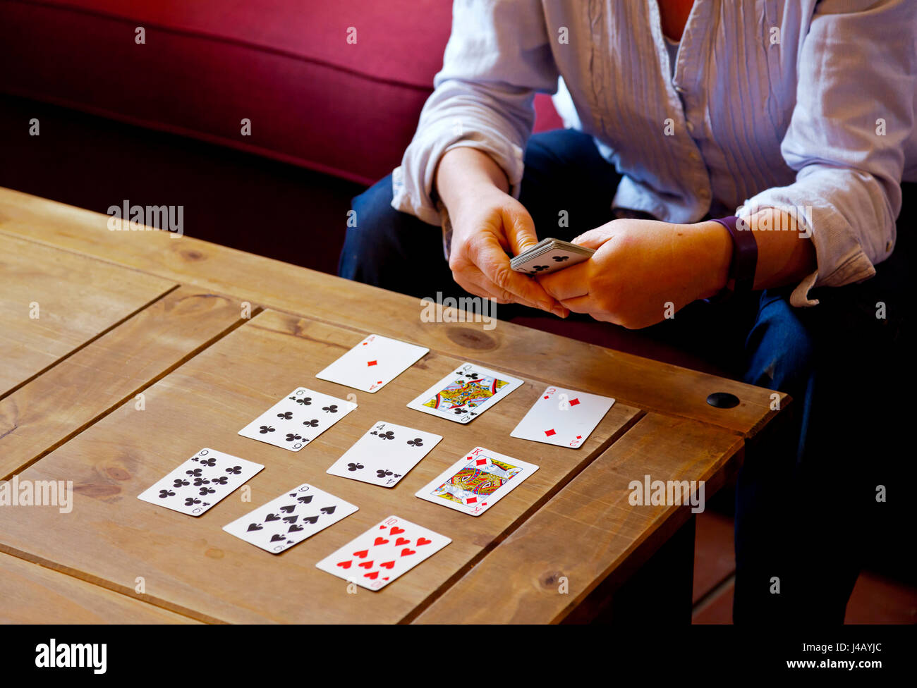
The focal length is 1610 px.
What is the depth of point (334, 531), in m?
1.216
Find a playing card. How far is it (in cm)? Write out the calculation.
Position in the image: (290, 519)
Edge pixels: (230, 534), (351, 504)
Size in pixels = sqrt((351 - 230)^2 + (534 - 504)^2) = 125 px
Physical size: about 9.5 cm
Distance from the camera = focal length * physical size / size in pixels = 1610 * 9.5 / 125 = 122.4 cm
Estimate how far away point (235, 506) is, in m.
1.241
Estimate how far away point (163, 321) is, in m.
1.476
